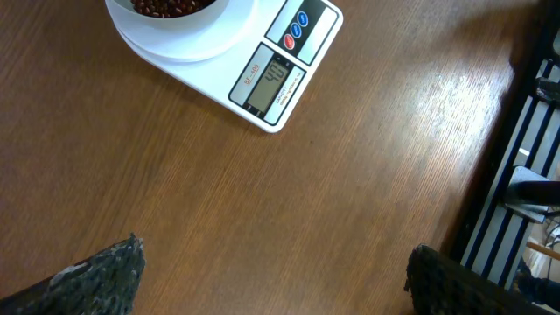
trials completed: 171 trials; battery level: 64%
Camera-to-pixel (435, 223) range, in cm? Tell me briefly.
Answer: Approximately 31.1cm.
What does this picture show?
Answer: A wooden surface seen from above, with a white digital scale holding a white bowl of dark beans, a dark slatted rack at the right and two dark gripper tips at the bottom.
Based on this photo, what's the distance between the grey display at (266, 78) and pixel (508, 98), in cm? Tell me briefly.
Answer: It comes to 28.5cm.
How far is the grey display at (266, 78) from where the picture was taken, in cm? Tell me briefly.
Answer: Maybe 28.6cm.
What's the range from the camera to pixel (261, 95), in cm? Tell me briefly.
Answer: The camera is 28.5cm from pixel (261, 95).
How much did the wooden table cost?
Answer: Can't tell from the photo.
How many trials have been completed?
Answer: 171 trials have been completed.
